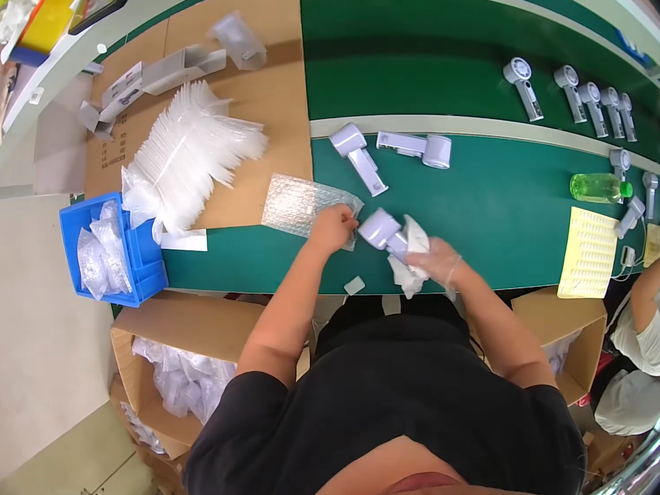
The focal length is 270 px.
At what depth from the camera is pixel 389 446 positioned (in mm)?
193

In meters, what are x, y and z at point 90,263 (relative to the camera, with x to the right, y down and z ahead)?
(-0.609, 0.040, 0.493)

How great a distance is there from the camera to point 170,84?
1.761 feet

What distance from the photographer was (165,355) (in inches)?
26.93

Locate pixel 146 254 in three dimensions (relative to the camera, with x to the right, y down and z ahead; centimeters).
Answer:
(-46.7, 1.7, 58.1)

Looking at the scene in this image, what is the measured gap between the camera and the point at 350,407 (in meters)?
0.226

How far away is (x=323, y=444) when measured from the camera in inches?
7.61

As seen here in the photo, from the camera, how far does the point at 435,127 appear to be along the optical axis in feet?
1.632

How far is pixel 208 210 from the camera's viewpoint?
615 millimetres

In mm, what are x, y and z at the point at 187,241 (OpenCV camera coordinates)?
(-374, -16, 644)

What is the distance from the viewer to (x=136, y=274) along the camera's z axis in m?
0.548

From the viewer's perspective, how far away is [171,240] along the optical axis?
0.659 meters
